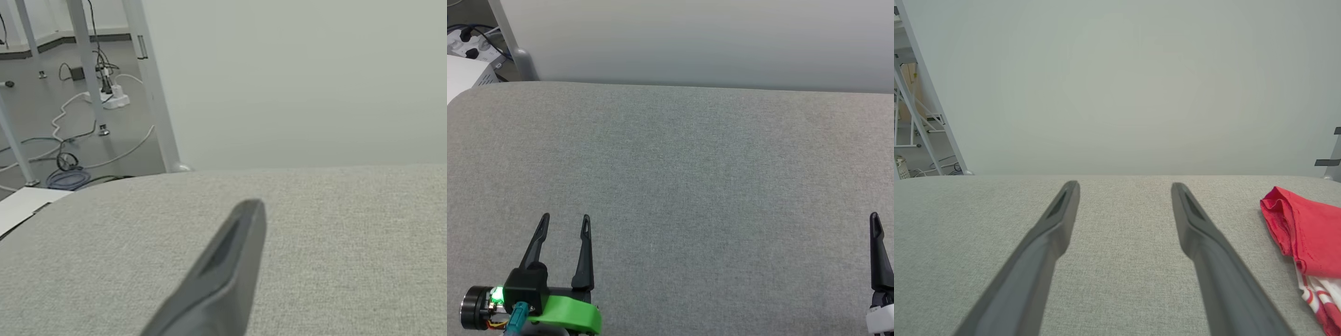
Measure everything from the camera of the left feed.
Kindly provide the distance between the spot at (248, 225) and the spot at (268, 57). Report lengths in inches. Somewhere around 24.5 in.
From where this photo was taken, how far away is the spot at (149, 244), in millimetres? Approximately 403 mm.
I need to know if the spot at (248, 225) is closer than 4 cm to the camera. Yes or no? No.
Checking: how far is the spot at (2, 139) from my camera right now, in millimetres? Roughly 1886 mm.
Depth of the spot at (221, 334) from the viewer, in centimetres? Maybe 8.0 cm.
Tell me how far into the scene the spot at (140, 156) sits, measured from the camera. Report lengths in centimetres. The depth is 157.3 cm.
